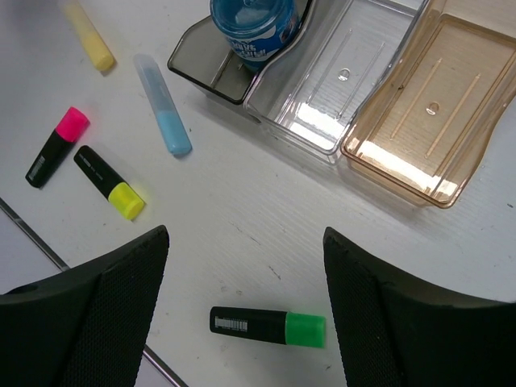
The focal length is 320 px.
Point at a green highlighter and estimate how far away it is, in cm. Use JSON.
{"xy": [269, 324], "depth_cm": 27.1}
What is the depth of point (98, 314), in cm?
8.5
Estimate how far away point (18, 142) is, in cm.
39.7
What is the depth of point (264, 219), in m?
0.30
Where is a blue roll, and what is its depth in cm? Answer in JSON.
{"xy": [254, 25], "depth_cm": 23.5}
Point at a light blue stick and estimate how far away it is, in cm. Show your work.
Position in the image: (163, 115)
Endpoints: (151, 108), (172, 100)
Span in the image = √((172 - 151)² + (108 - 100)²) = 22 px
Physical span ≈ 2.3 cm
Depth = focal length · physical span / span in the image = 320 · 2.3 / 22 = 33.5 cm
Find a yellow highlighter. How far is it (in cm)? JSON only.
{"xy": [110, 181], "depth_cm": 33.2}
